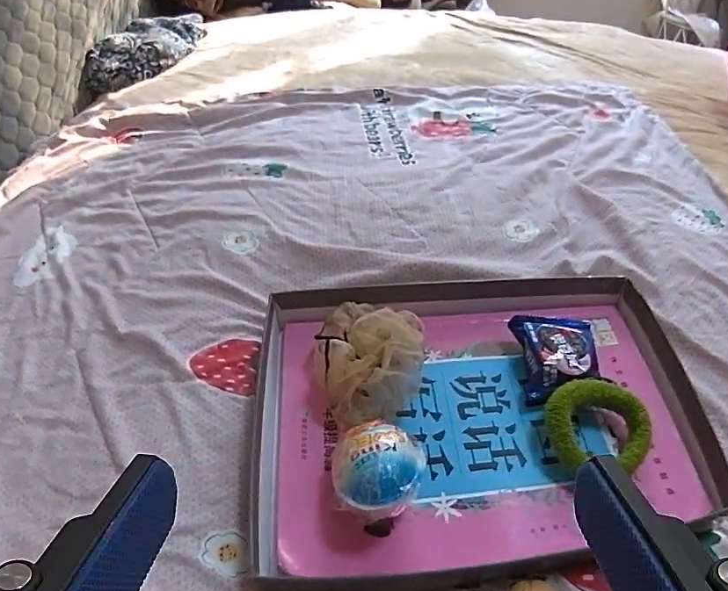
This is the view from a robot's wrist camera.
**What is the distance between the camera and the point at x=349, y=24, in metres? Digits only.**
1.302

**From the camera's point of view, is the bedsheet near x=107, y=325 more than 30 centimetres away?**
yes

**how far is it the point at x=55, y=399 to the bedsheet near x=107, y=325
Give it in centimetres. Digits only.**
8.6

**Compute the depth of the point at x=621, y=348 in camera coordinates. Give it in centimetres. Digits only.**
40.7

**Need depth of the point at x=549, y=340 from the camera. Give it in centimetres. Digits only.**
38.6

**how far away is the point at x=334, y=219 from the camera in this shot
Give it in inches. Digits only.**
21.1

